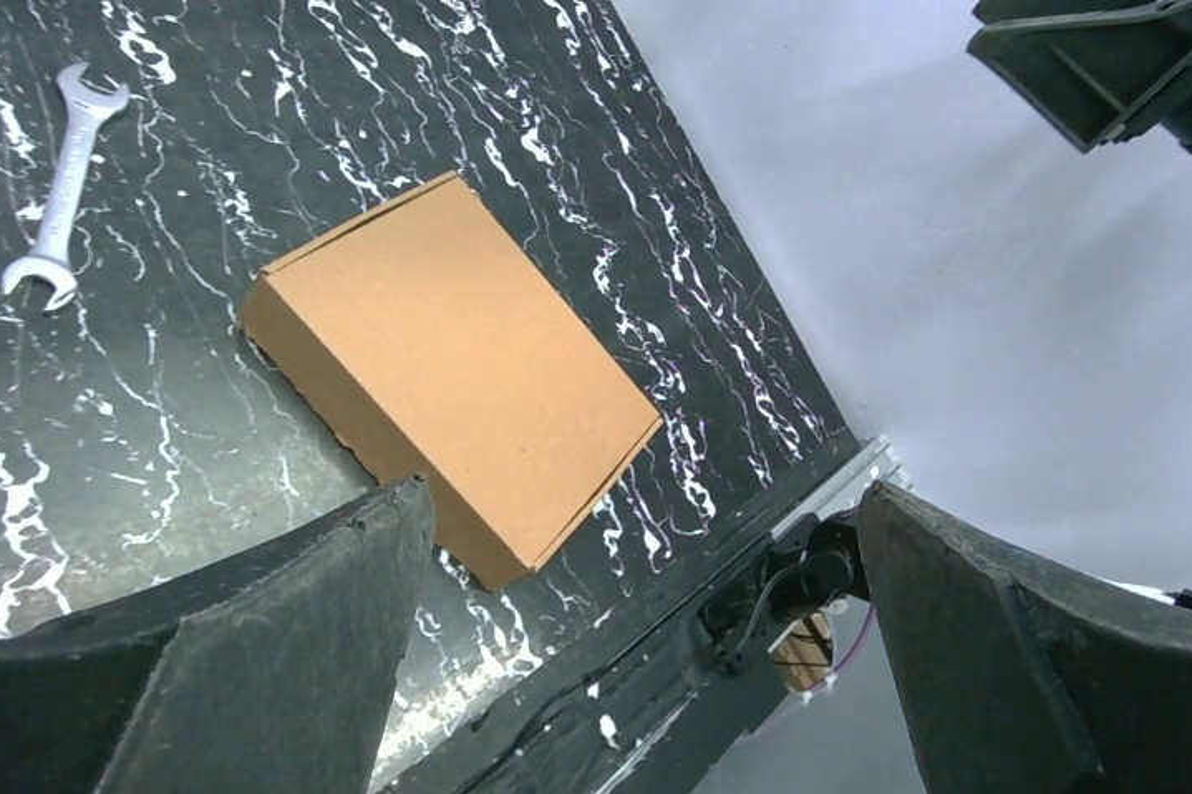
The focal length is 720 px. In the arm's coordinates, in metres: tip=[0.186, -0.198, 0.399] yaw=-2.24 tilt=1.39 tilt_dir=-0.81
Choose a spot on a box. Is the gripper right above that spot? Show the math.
Box: pixel (407, 315)
Going straight down, the gripper lands at: (256, 666)
Error right in the picture ~ 0.032 m
Error up in the picture ~ 0.224 m
Picture right, in the arm's axes = (cos(yaw), sin(yaw)) = (cos(-2.24), sin(-2.24)) = (-0.620, -0.784)
Picture up, in the arm's axes = (-sin(yaw), cos(yaw)) = (0.784, -0.620)
Move = error right * picture right + error up * picture up = 0.032 * (-0.620, -0.784) + 0.224 * (0.784, -0.620) = (0.156, -0.164) m
New position = tip + move = (0.186, -0.198) + (0.156, -0.164) = (0.342, -0.362) m
Length of the move = sqrt(0.156**2 + (-0.164)**2) = 0.226 m
Lined up (within 0.02 m)? 0.226 >= 0.02, so no
